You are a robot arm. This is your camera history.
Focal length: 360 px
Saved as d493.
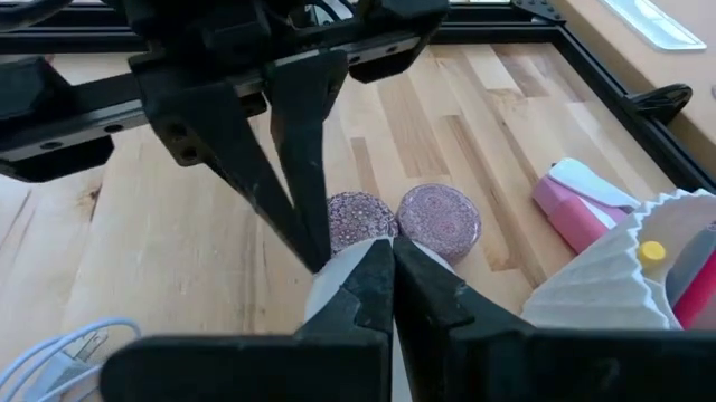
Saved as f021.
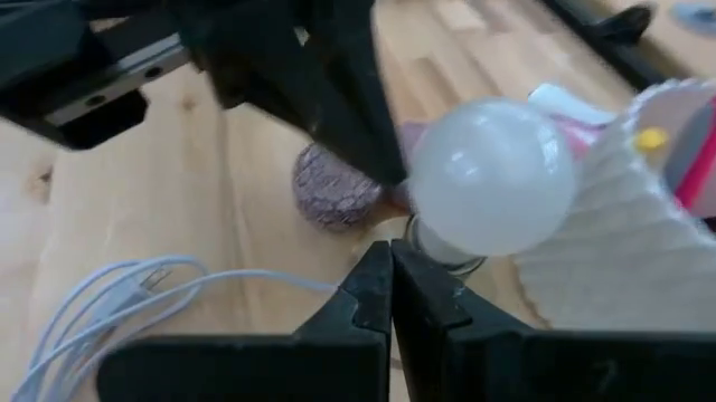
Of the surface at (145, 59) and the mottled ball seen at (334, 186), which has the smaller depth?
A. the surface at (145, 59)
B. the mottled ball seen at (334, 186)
A.
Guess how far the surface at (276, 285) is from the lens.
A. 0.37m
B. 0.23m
B.
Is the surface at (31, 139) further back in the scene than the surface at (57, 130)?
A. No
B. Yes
B.
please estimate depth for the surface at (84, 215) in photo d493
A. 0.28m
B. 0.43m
A.
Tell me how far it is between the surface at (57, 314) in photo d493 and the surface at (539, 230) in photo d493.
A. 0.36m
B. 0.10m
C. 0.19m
A.
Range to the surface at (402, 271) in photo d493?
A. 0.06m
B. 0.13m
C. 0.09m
C.
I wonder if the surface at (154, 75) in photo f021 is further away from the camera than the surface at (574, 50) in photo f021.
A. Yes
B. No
B.
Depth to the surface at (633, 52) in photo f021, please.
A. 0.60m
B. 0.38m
B.
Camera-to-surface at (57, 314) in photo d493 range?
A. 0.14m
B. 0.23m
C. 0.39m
B.
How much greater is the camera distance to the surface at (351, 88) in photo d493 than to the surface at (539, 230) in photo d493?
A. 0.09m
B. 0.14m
A.
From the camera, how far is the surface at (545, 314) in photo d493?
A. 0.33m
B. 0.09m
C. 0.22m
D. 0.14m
C.
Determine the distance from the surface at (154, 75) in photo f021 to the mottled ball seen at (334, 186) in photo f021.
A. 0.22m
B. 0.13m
B.
